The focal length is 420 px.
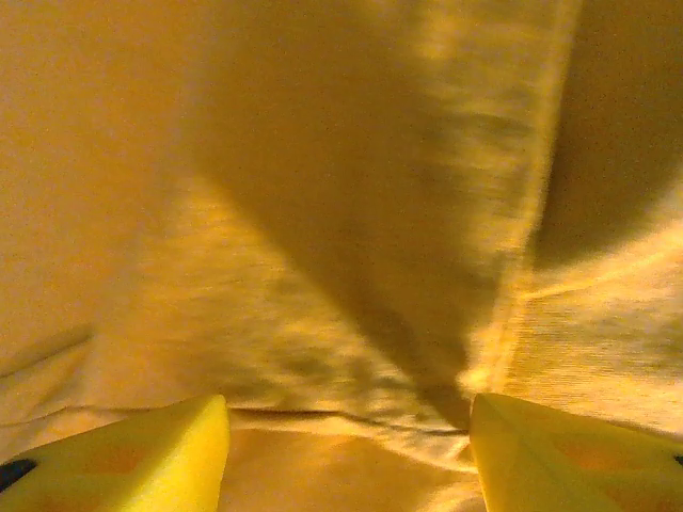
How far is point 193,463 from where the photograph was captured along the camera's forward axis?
7.6 cm

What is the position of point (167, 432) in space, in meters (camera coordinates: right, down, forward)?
(-0.031, 0.030, 0.073)

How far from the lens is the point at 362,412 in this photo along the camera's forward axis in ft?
0.37

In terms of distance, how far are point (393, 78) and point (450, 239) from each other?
1.47 inches

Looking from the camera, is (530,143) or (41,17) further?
(41,17)

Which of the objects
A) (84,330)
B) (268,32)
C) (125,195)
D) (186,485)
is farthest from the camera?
(84,330)

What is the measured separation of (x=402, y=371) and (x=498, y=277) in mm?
35

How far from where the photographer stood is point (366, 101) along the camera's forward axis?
9.2 centimetres

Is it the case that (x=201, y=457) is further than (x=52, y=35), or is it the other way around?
(x=52, y=35)

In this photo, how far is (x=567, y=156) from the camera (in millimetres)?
83

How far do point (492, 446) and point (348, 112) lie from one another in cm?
7.7

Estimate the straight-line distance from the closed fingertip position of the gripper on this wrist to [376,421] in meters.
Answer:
0.02

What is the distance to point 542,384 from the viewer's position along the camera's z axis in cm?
9.8

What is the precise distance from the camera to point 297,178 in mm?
104

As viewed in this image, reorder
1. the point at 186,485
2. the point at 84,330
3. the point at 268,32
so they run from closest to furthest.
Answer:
1. the point at 186,485
2. the point at 268,32
3. the point at 84,330

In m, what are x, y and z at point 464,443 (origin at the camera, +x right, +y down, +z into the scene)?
(0.031, 0.047, 0.106)

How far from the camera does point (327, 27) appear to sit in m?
0.09

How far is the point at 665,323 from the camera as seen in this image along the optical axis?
8.6cm

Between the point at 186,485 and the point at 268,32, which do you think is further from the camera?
the point at 268,32

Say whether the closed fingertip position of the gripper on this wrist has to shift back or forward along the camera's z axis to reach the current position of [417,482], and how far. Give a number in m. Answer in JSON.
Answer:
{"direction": "forward", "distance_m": 0.023}

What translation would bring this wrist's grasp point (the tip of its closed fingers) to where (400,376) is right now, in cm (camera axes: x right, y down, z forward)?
(1.4, -0.4, 1.6)

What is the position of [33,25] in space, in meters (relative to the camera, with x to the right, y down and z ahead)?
(-0.086, -0.066, 0.115)

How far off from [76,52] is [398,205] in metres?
0.10

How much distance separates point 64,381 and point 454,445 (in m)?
0.14

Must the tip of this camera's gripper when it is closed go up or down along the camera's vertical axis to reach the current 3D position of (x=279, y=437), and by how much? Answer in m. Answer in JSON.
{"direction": "down", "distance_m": 0.018}

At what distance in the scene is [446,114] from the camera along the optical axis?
88 mm
